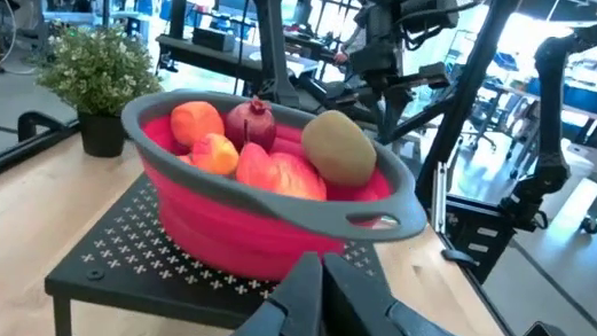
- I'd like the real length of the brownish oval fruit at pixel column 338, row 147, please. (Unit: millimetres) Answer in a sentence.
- The length of the brownish oval fruit at pixel column 338, row 147 is about 67 millimetres.
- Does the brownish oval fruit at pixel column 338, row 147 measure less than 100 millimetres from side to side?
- yes
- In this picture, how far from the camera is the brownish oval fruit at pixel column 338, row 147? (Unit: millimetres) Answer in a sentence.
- Measured from the camera, the brownish oval fruit at pixel column 338, row 147 is 286 millimetres away.
